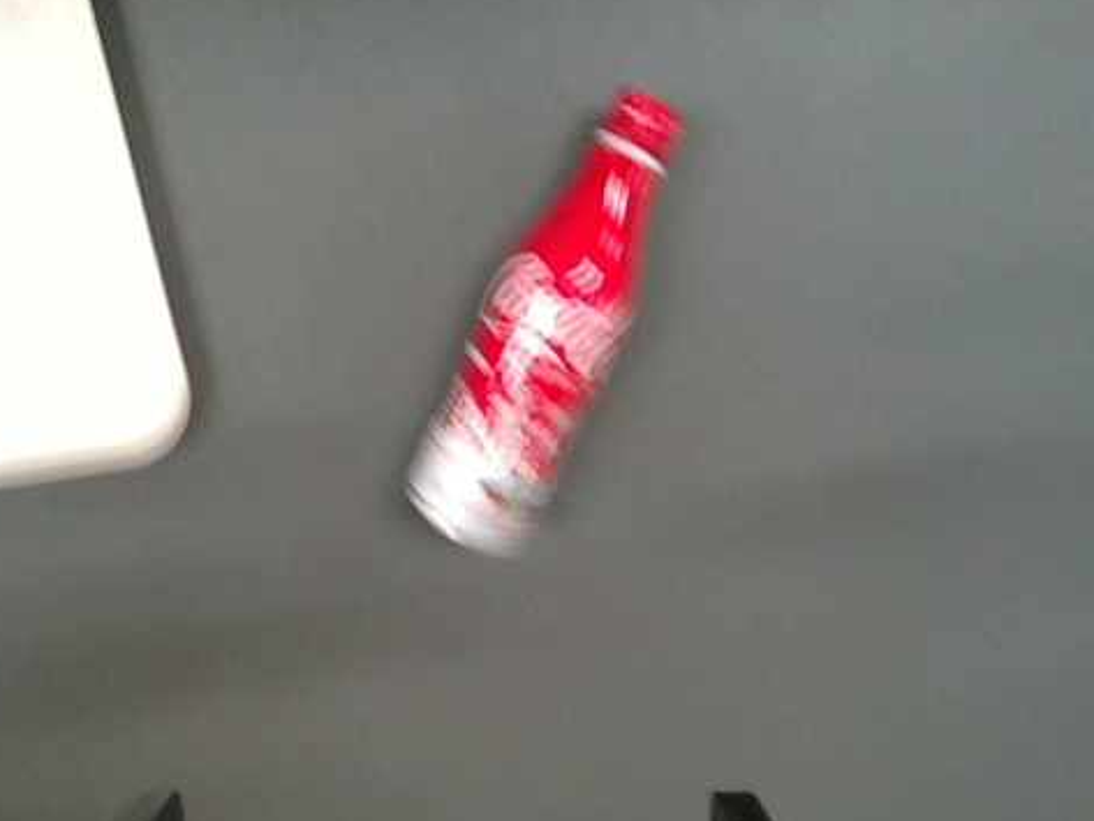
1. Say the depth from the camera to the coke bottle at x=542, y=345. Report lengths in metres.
0.354m.
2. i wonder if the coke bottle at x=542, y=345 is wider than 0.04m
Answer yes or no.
Yes.
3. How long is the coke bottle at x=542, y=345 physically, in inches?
7.6in.
